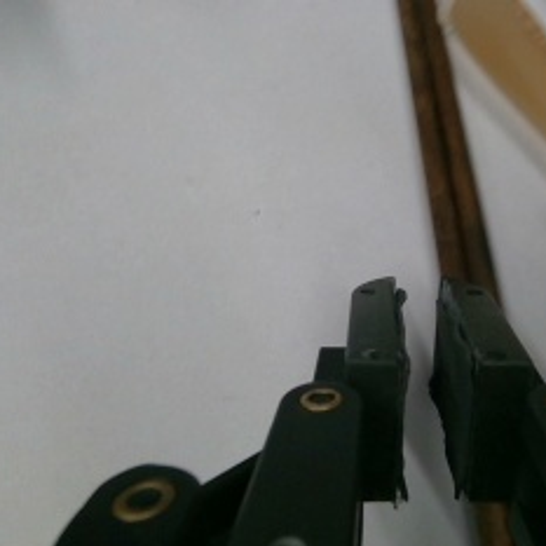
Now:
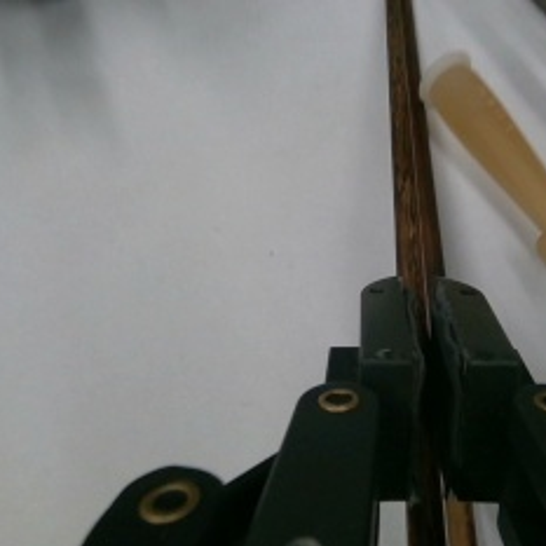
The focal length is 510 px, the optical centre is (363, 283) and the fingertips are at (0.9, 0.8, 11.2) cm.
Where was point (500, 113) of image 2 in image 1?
[540, 38]
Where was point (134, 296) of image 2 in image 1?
[89, 264]
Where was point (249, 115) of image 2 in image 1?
[231, 41]
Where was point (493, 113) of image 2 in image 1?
[531, 38]
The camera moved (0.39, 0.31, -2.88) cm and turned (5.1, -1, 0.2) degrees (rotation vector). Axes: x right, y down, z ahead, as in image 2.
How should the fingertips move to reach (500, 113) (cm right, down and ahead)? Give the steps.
In image 1: (540, 38)
Lens distortion: small
Corrected for the turn = (540, 38) rotated by (-5.1, 1, -0.2) degrees = (542, 90)
Shift in x = 542 - 500 = 42 px
Pixels from centre = 542 - 363 = 179 px
Depth = (focal length * move right - pixels from centre * move ahead) / shift = (510 * 0.39 - 179 * (-2.88)) / 42 = (198.9 - (-515.52)) / 42 = 714.42 / 42 = 17.0 cm
Right of the camera = (x - centre x) * depth / focal length = (500 - 363) * 17.0 / 510 = 4.6 cm
Down from the camera = (y - centre y) * depth / focal length = (113 - 283) * 17.0 / 510 = -5.7 cm
From the fingertips = (right, down, depth) - fingertips = (4.6, -5.7, 17.0) - (0.9, 0.8, 11.2) = (3.7, -6.5, 5.8) cm
Between the fingers? no
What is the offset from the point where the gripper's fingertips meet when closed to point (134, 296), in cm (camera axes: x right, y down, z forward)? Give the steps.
In image 1: (89, 264)
Lens distortion: small
Corrected for the turn = (89, 264) rotated by (-5.1, 1, -0.2) degrees = (100, 310)
Shift in x = 100 - 134 = -34 px
Pixels from centre = 100 - 363 = -263 px
Depth = (focal length * move right - pixels from centre * move ahead) / shift = (510 * 0.39 - (-263) * (-2.88)) / (-34) = (198.9 - 757.44) / (-34) = -558.54 / (-34) = 16.4 cm
Right of the camera = (x - centre x) * depth / focal length = (134 - 363) * 16.4 / 510 = -7.4 cm
Down from the camera = (y - centre y) * depth / focal length = (296 - 283) * 16.4 / 510 = 0.4 cm
From the fingertips = (right, down, depth) - fingertips = (-7.4, 0.4, 16.4) - (0.9, 0.8, 11.2) = (-8.3, -0.4, 5.2) cm
Between the fingers? no
